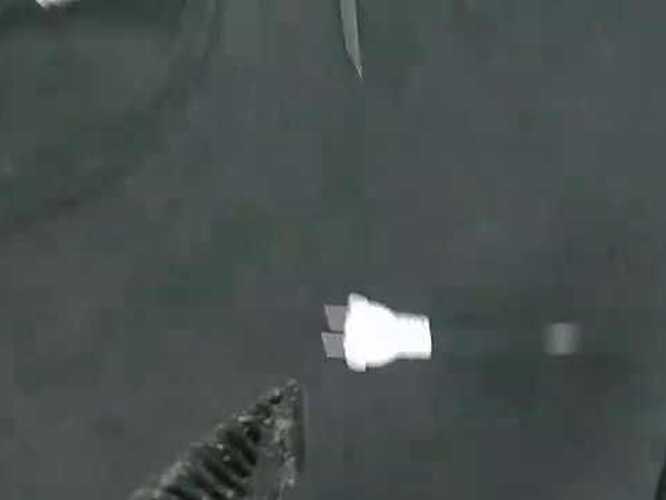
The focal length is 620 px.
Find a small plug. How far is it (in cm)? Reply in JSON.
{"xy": [382, 337], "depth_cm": 28.1}
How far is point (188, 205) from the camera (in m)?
0.247
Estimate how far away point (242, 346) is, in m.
0.265
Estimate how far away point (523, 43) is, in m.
0.271
